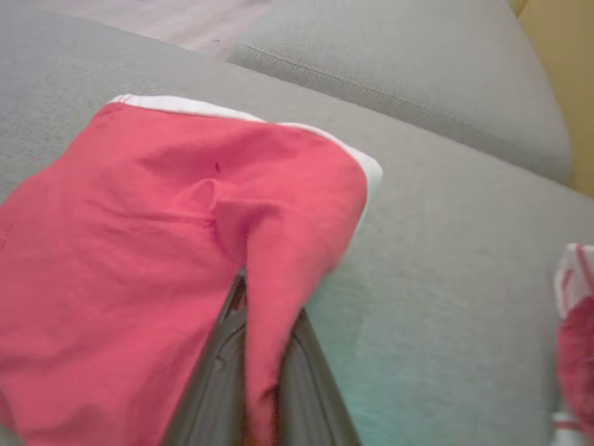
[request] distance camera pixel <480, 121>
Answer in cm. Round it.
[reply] 46
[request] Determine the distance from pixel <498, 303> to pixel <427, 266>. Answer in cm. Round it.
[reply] 5
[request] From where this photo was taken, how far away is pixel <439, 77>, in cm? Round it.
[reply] 49
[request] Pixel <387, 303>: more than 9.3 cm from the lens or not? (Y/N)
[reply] Y.
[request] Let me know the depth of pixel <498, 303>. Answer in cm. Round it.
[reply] 20
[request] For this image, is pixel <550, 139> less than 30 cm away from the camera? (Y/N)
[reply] N.
